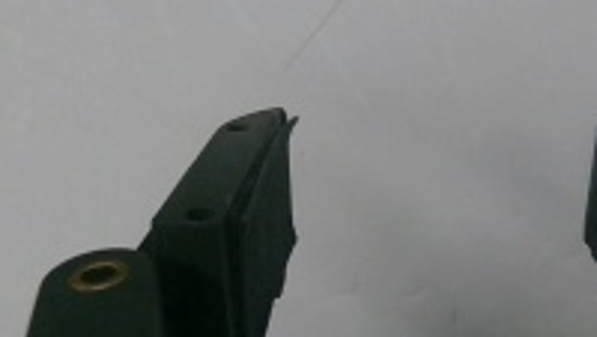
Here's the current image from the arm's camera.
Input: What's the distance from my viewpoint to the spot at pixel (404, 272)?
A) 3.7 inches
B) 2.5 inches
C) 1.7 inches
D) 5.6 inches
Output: D
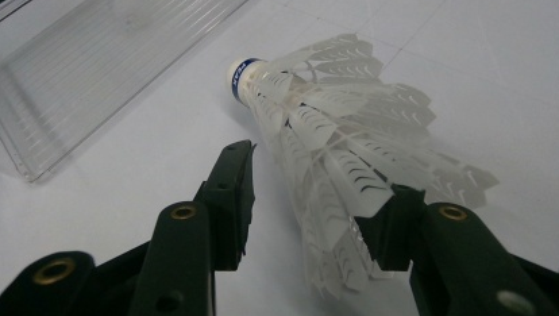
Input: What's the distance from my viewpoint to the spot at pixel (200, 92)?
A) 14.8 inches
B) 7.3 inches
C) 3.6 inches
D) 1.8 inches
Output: B
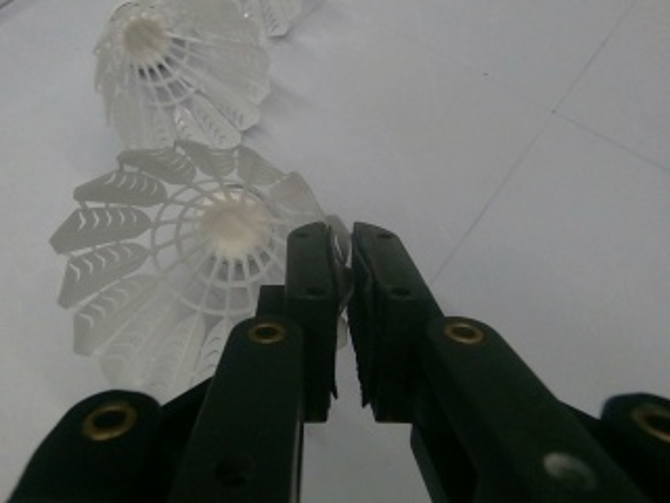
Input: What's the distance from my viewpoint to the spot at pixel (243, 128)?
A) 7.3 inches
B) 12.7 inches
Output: A
